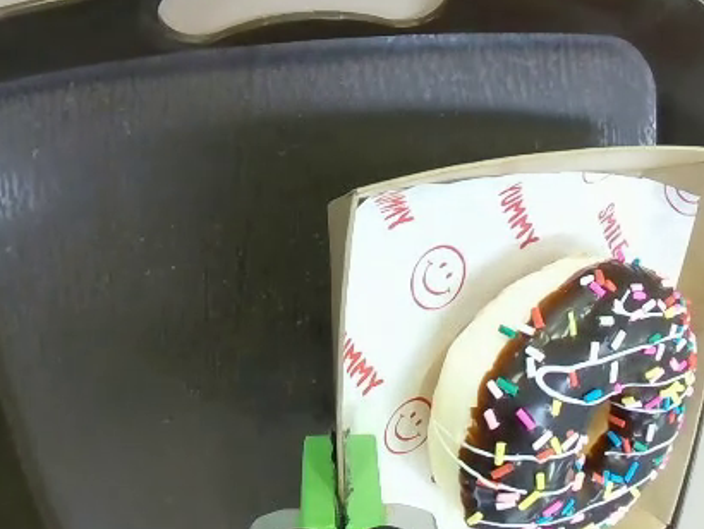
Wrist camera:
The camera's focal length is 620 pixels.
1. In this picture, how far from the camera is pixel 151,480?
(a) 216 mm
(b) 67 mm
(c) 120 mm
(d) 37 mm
(a) 216 mm
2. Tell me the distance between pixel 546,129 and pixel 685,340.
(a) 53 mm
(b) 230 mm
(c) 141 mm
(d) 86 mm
(d) 86 mm
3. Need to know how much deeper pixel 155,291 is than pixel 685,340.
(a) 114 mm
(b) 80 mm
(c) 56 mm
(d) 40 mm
(d) 40 mm
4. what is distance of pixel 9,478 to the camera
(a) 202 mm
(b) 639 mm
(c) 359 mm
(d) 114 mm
(a) 202 mm
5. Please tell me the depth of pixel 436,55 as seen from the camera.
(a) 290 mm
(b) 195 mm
(b) 195 mm
